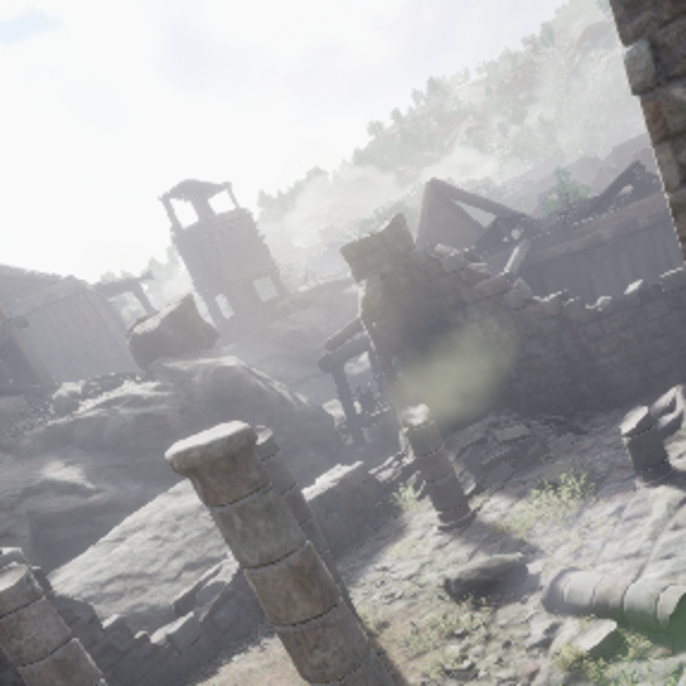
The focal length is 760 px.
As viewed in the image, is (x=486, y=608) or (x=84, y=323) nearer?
(x=486, y=608)

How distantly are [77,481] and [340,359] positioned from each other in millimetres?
8836

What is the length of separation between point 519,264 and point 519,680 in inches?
623

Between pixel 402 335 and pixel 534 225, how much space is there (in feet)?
28.4

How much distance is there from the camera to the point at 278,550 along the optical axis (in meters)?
5.36

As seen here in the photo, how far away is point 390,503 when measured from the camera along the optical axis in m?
16.2

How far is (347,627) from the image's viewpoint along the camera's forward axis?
5539mm

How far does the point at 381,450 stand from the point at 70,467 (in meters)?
9.47

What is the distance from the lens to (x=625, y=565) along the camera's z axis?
9122 mm

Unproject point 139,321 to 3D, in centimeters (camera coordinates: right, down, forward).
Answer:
(-614, -44, 2689)

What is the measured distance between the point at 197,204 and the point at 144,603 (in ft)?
123

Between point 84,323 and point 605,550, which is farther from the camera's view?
point 84,323

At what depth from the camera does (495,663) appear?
27.0 ft

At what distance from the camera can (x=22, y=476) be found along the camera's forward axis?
20.3 m

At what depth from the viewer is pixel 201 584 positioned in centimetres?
1289

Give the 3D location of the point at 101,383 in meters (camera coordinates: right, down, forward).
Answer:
(-7.17, 1.51, 26.13)

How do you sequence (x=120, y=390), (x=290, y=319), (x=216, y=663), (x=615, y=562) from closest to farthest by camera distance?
1. (x=615, y=562)
2. (x=216, y=663)
3. (x=120, y=390)
4. (x=290, y=319)

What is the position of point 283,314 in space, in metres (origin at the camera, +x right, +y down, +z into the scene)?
(-2.85, -1.29, 44.88)

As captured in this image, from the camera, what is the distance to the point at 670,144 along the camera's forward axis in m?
5.54

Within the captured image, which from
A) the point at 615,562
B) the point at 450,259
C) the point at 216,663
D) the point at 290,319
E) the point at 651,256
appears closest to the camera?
the point at 615,562

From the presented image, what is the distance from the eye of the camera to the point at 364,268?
19.1 metres

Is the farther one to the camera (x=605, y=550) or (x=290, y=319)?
(x=290, y=319)

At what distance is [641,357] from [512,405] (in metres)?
3.41
